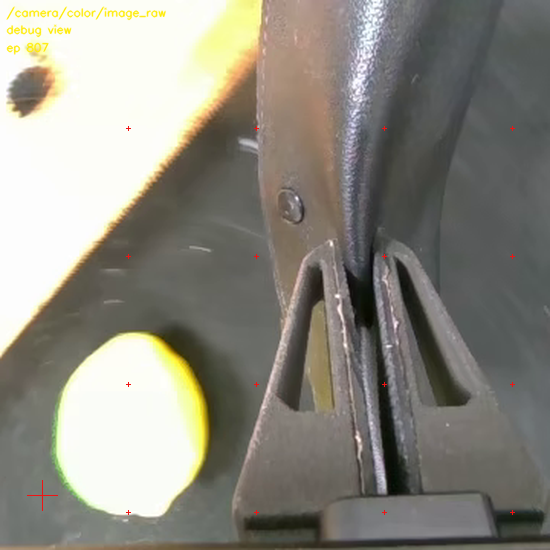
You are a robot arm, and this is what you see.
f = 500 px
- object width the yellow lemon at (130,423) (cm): 8.0
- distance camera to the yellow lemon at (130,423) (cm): 22.9
